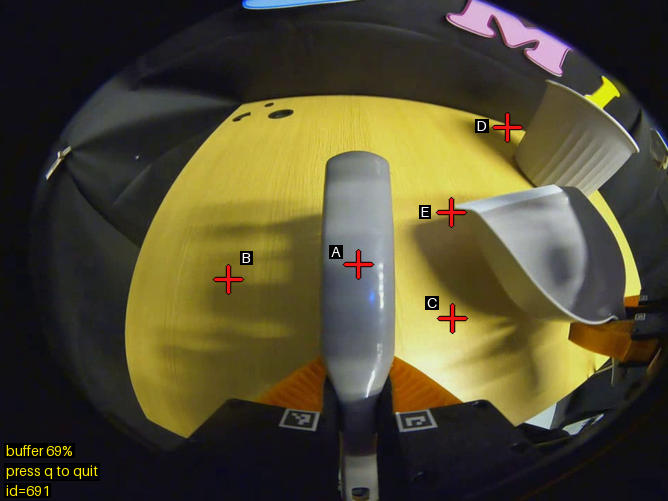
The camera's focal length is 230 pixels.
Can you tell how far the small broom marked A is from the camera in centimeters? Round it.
11
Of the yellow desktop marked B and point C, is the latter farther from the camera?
No.
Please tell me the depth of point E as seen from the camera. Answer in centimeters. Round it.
24
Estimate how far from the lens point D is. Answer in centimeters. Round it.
39
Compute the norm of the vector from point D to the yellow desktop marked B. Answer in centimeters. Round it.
76
